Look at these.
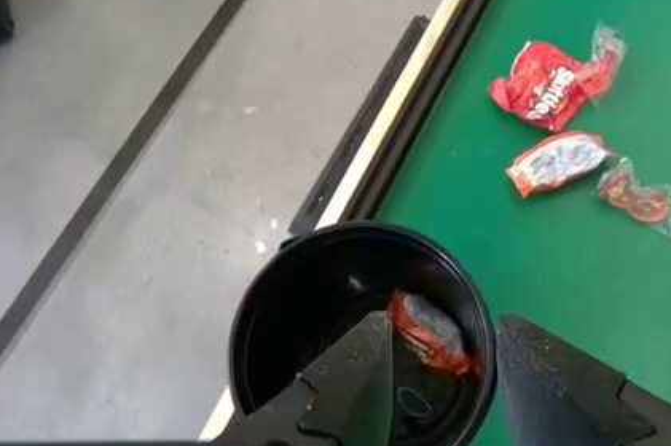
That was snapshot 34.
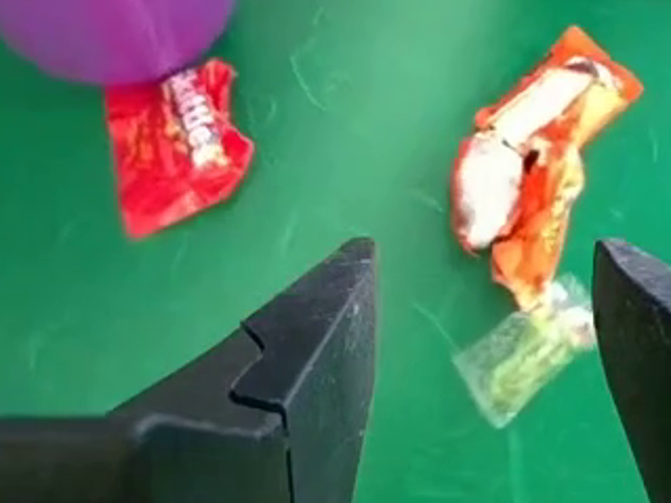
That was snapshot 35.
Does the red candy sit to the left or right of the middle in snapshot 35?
Left.
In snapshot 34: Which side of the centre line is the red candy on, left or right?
Right.
